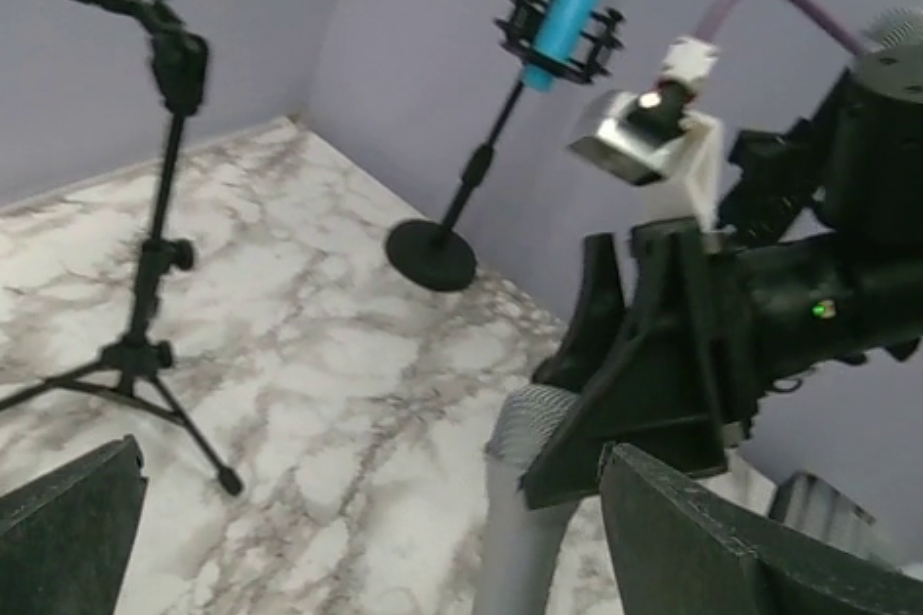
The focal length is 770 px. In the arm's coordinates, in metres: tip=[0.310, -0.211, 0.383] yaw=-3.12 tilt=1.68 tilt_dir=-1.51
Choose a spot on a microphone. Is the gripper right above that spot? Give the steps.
Microphone: pixel (523, 537)
Going straight down, the gripper lands: below the picture
Error right in the picture ~ 0.106 m
Error up in the picture ~ 0.088 m
Picture right, in the arm's axes = (cos(yaw), sin(yaw)) = (cos(-3.12), sin(-3.12)) = (-1.000, -0.022)
Picture up, in the arm's axes = (-sin(yaw), cos(yaw)) = (0.022, -1.000)
Move = error right * picture right + error up * picture up = 0.106 * (-1.000, -0.022) + 0.088 * (0.022, -1.000) = (-0.104, -0.090) m
New position = tip + move = (0.310, -0.211) + (-0.104, -0.090) = (0.206, -0.301) m
Distance to move = sqrt((-0.104)**2 + (-0.090)**2) = 0.138 m
Lined up (within 0.02 m)? 0.138 >= 0.02, so no
